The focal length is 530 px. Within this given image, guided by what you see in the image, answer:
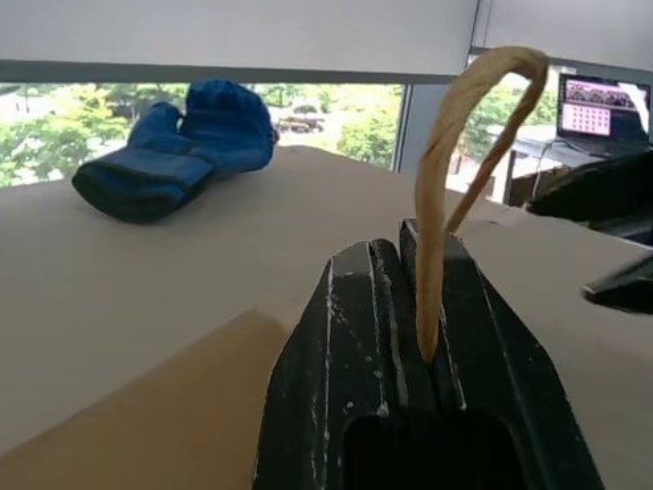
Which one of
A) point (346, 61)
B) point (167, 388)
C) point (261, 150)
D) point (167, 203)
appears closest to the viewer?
point (167, 388)

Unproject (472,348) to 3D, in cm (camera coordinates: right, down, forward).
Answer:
(1.7, 1.2, 6.2)

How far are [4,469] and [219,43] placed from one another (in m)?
0.776

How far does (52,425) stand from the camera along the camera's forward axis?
262 mm

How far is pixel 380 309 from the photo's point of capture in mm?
68

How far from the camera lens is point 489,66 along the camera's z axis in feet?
0.221

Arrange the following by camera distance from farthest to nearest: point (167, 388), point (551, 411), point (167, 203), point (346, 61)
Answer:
point (346, 61)
point (167, 203)
point (167, 388)
point (551, 411)

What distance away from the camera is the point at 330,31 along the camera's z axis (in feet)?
3.439

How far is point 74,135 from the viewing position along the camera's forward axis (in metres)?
0.947

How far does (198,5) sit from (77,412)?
0.727 metres

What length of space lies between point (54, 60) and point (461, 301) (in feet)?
2.586

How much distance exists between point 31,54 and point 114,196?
1.032 feet

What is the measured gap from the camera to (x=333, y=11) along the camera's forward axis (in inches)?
40.67

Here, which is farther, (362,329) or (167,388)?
(167,388)

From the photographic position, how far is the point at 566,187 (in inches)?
8.90

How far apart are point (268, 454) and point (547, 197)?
20.5cm

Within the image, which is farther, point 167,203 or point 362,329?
point 167,203

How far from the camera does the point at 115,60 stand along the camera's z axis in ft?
2.505

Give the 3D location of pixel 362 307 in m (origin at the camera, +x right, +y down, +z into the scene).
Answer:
(0.005, 0.008, 0.068)

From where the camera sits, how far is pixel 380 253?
0.259 feet

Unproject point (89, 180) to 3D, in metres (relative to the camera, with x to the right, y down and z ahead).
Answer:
(-0.231, -0.063, 0.515)

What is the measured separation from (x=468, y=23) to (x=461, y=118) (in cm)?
151.3

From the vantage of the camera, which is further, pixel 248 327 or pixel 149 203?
pixel 149 203
